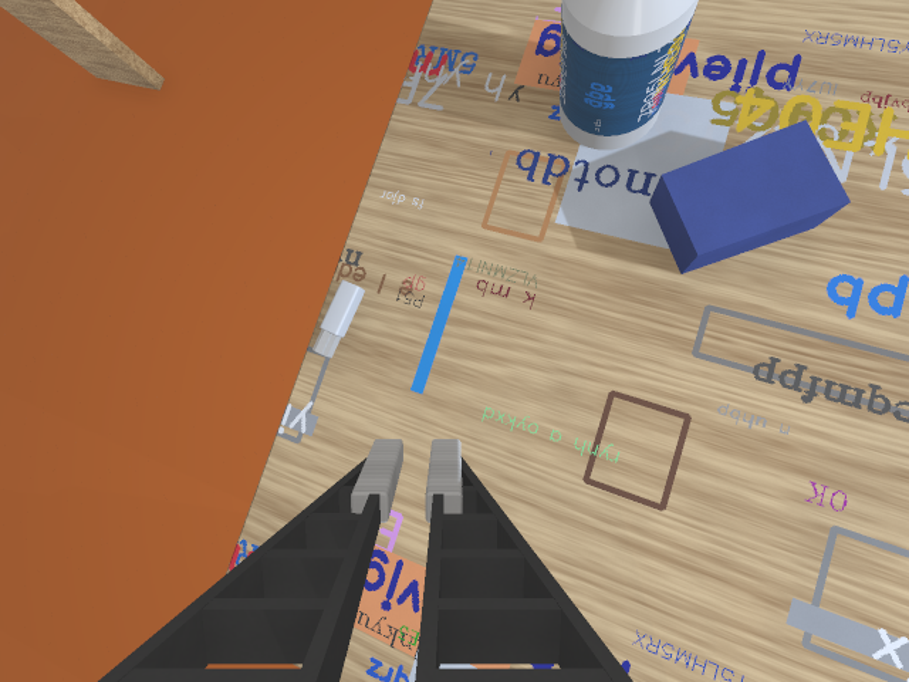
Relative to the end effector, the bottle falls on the right.
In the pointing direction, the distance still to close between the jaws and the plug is 17.3 centimetres.
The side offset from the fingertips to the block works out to 15.9 centimetres to the right.
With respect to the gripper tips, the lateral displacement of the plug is 6.3 centimetres to the left.
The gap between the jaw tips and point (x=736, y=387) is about 20.6 centimetres.
